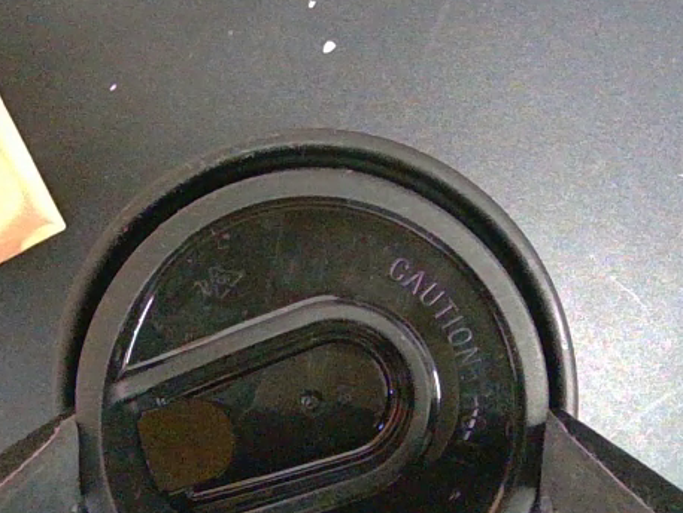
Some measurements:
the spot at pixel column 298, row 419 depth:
0.094 m
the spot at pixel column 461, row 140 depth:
0.211 m
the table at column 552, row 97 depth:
0.213 m
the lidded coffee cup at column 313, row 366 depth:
0.093 m
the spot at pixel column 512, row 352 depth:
0.091 m
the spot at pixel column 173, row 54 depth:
0.206 m
